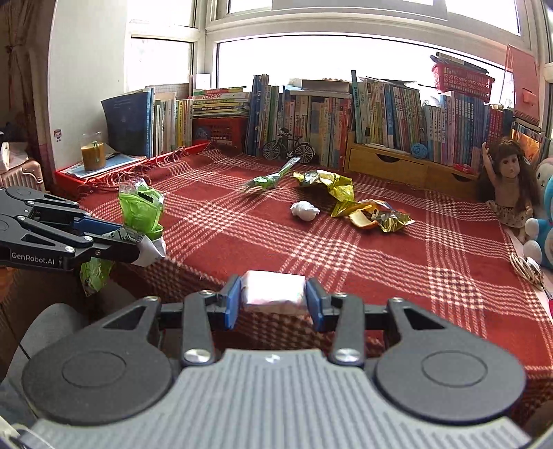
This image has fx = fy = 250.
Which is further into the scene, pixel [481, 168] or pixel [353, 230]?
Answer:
Pixel [481, 168].
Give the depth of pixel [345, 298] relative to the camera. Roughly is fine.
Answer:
Around 9 centimeters.
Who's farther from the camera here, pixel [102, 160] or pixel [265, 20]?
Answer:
Pixel [265, 20].
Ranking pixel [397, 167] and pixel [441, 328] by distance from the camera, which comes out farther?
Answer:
Pixel [397, 167].
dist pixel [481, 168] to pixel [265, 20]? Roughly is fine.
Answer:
Around 99 centimeters.
